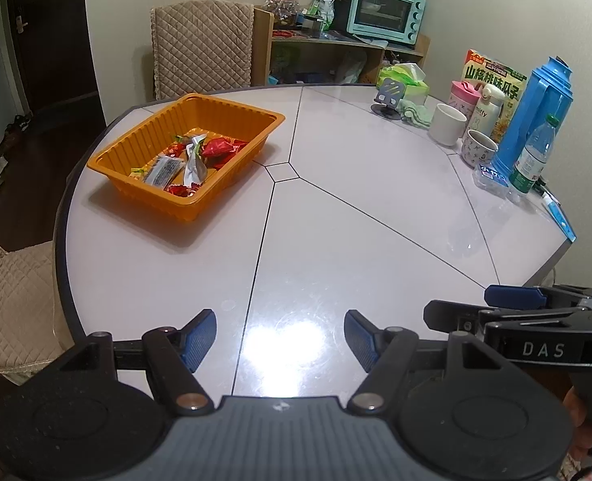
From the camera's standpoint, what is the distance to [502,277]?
41.3 centimetres

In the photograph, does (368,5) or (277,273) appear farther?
(368,5)

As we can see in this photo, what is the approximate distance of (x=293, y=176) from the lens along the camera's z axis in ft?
1.614

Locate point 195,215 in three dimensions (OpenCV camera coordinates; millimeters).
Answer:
(-137, -35, 394)

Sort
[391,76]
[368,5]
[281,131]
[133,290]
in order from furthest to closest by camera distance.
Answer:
[368,5]
[391,76]
[281,131]
[133,290]

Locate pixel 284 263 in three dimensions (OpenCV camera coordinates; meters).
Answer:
(-0.015, 0.028, 0.379)

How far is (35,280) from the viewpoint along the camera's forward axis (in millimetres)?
604

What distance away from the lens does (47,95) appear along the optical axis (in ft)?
6.170

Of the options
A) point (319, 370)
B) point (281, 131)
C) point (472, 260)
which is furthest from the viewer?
point (281, 131)

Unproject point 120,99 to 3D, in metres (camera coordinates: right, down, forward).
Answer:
(-0.887, -0.728, 1.225)

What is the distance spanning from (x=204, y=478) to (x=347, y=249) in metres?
0.380

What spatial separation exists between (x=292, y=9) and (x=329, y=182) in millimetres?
1112

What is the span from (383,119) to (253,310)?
59.3 centimetres

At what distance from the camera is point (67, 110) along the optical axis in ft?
6.550

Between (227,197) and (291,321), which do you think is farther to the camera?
(227,197)

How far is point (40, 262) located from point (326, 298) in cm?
83.2

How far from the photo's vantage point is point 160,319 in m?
0.306

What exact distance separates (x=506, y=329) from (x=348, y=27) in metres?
1.467

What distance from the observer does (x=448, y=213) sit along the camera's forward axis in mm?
492

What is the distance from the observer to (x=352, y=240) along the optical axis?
1.370ft

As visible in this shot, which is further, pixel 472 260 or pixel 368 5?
pixel 368 5

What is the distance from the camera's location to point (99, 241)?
35.6 cm

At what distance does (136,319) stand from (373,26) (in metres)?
1.539
